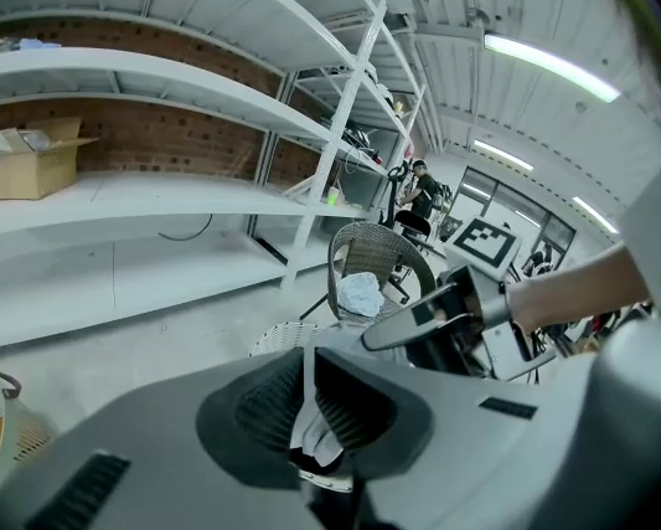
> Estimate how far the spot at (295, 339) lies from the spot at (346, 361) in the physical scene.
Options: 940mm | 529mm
529mm
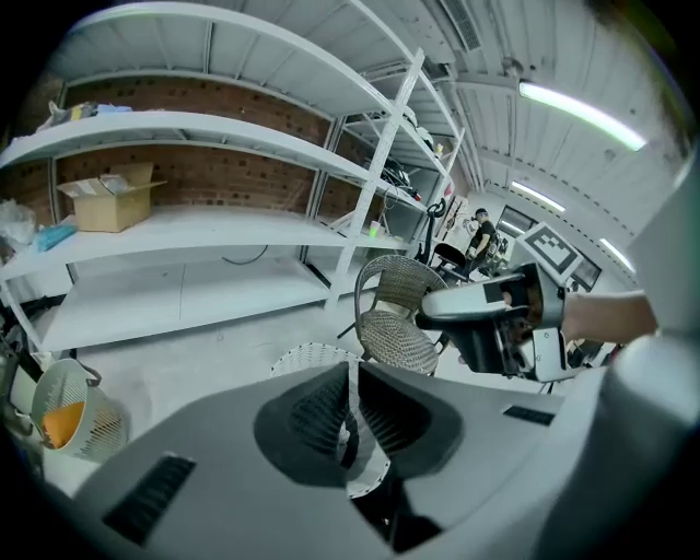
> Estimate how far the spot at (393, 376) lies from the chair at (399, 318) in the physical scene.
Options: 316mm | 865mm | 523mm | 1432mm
865mm
